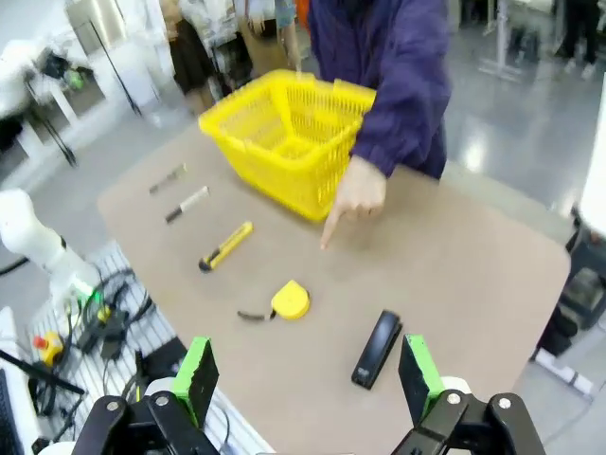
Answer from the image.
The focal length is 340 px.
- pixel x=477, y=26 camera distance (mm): 3496
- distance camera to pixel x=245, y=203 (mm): 793
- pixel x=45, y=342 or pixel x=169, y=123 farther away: pixel x=169, y=123
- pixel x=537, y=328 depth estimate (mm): 452
